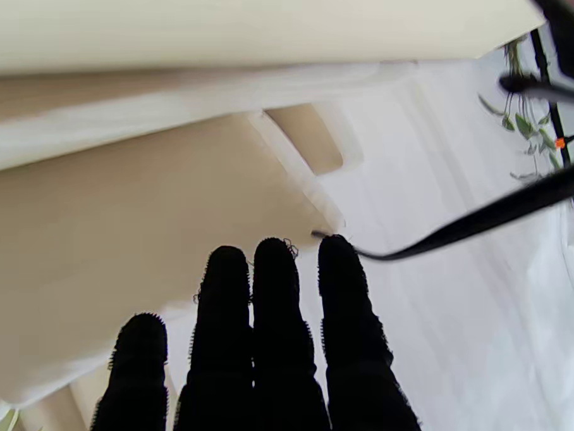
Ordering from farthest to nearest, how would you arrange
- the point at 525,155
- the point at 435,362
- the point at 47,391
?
1. the point at 525,155
2. the point at 435,362
3. the point at 47,391

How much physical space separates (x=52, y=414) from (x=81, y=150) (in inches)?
10.26

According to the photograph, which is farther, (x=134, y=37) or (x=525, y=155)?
(x=525, y=155)

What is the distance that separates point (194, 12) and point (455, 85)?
617 millimetres

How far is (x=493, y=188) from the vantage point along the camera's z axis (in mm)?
701

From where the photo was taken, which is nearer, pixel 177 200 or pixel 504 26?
pixel 177 200

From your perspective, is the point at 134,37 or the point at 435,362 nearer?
the point at 134,37

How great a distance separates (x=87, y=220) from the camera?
1.205 ft

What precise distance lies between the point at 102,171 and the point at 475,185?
647 millimetres

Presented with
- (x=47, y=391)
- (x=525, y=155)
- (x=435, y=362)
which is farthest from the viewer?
(x=525, y=155)

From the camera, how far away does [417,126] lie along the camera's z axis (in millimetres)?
643

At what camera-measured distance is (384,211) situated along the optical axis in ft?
1.794

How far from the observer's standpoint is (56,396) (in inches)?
13.15

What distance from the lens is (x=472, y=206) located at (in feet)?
2.140

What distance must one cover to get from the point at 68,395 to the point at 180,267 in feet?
0.509

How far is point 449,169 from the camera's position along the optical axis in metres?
0.652

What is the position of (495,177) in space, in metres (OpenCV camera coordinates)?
(0.447, -0.082, 0.712)

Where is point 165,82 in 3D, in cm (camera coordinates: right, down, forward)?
(-14.5, -16.0, 42.6)

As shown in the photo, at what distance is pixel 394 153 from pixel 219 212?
333 millimetres

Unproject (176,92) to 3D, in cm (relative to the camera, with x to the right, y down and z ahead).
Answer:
(-13.3, -14.9, 43.1)

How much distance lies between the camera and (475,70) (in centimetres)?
79.5

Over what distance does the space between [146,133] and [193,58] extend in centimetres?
10.6

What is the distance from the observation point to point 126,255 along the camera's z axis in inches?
14.72
